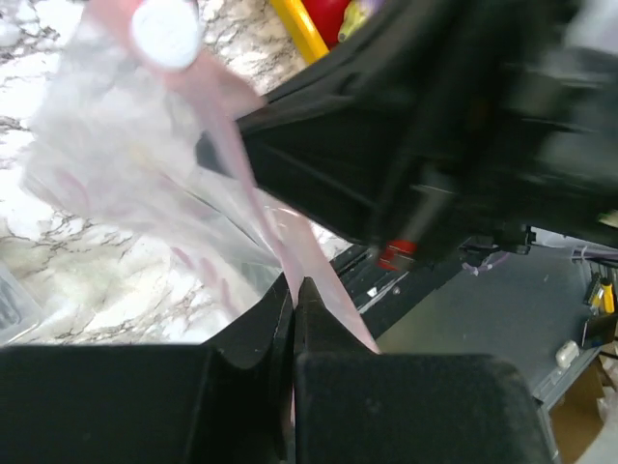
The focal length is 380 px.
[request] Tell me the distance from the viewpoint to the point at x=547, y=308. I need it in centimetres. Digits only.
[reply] 78.4
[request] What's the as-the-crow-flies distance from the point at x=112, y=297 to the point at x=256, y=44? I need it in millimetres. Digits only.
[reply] 322
